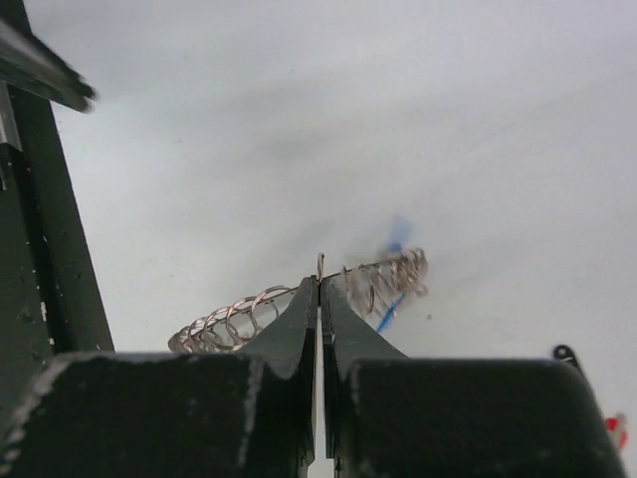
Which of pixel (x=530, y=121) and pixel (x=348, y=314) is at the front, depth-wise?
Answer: pixel (x=348, y=314)
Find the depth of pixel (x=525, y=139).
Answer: 37.1 cm
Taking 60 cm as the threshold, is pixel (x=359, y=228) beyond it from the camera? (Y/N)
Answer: N
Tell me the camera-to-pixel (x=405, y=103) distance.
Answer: 36.9 cm
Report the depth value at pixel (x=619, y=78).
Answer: 39.5 cm
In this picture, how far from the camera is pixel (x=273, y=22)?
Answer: 37.6 cm
